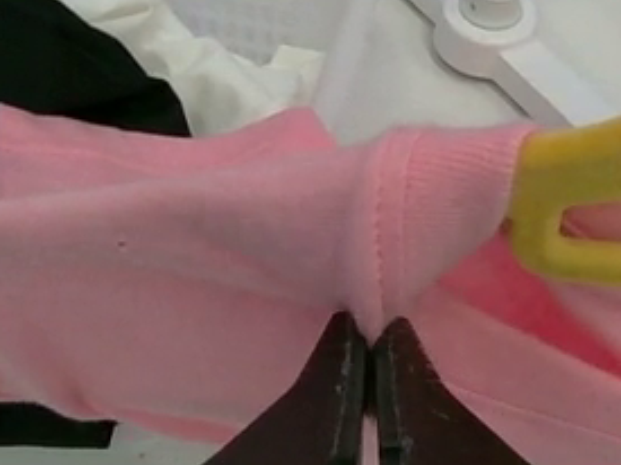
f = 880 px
Along the viewing direction, how far away is the spot at x=141, y=308? In cm, please. Roughly is fine. Return JSON.

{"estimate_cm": 17}

When you look at this photo, can you tell me which of the two, the spot at x=19, y=84 or the spot at x=619, y=265, is positioned farther away from the camera that took it? Return JSON.

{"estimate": "spot at x=19, y=84"}

What distance is there between the spot at x=19, y=84 and the spot at x=423, y=34? In cm, please. Roughly is fine. Return JSON.

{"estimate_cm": 27}

